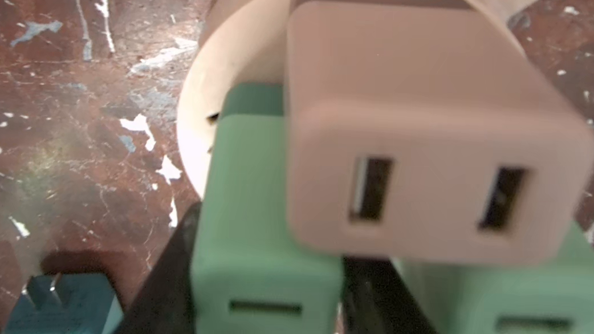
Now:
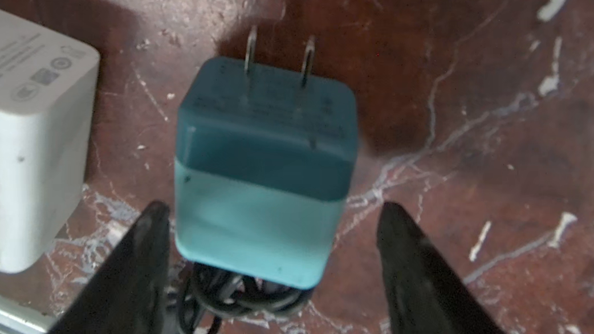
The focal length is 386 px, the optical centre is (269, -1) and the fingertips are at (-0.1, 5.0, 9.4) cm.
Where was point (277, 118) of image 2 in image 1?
[50, 322]
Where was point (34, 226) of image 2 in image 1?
out of view
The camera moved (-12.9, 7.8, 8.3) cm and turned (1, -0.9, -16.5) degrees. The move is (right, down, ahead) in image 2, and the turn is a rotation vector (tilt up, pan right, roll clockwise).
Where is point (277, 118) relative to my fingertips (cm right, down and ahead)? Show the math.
Same point in image 1: (50, 322)
Lens distortion: small
Corrected for the turn = (50, 322) rotated by (-1, 0.9, 16.5) degrees = (-28, 255)
Disparity in x = -28 - 277 = -305 px
Pixels from centre = -28 - 269 = -297 px
Depth = (focal length · move right - pixels from centre · move ahead) / disparity = (386 · (-12.9) - (-297) · 8.3) / (-305) = (-4979.4 - (-2465.1)) / (-305) = -2514.3 / (-305) = 8.2 cm
Right of the camera = (x - centre x) · depth / focal length = (277 - 269) · 8.2 / 386 = 0.2 cm
Down from the camera = (y - centre y) · depth / focal length = (118 - (-1)) · 8.2 / 386 = 2.5 cm
Offset = (right, down, depth) - fingertips = (0.2, 2.5, 8.2) - (-0.1, 5.0, 9.4) = (0.3, -2.5, -1.2) cm
Between the fingers? no
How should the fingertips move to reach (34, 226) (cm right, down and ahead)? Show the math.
Same point in image 1: out of view, so can't triangulate
Depth ≈ 10.6 cm
Right of the camera ≈ -6.4 cm
Down from the camera ≈ 5.8 cm
Offset = (right, down, depth) - fingertips = (-6.4, 5.8, 10.6) - (-0.1, 5.0, 9.4) = (-6.3, 0.8, 1.2) cm
Between the fingers? no
